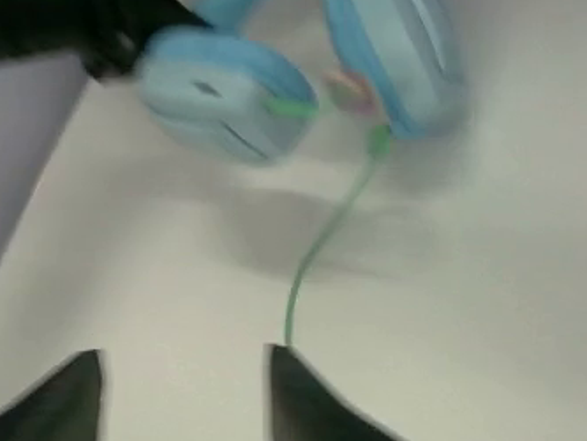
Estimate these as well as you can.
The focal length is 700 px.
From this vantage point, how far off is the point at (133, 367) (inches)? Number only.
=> 21.8
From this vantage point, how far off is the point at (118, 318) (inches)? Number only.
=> 23.4
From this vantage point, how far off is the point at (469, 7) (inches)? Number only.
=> 20.7
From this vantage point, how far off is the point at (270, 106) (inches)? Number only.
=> 14.8
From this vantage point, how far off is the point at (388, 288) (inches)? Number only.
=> 17.8
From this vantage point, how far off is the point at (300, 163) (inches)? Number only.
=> 21.7
